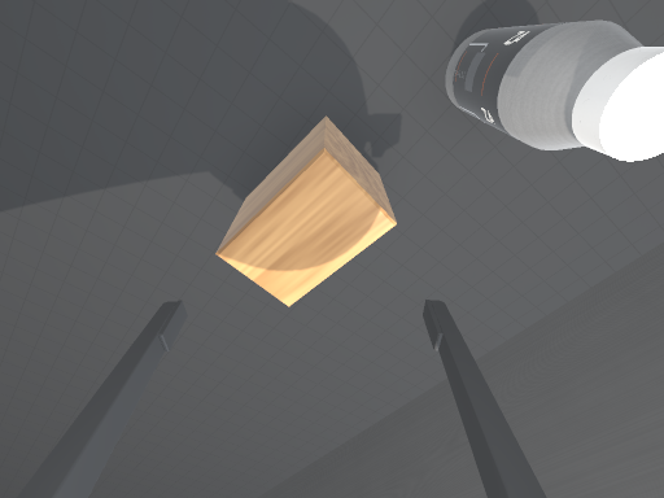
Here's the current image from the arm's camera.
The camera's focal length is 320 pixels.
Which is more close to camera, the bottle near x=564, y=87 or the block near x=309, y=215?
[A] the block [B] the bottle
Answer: B
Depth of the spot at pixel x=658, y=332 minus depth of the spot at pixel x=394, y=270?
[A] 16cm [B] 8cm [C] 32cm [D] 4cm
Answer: A
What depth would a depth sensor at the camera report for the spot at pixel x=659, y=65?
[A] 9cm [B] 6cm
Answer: A
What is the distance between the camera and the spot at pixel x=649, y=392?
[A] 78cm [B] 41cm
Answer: B
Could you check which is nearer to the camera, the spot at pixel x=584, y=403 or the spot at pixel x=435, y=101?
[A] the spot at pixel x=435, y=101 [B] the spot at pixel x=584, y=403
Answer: A
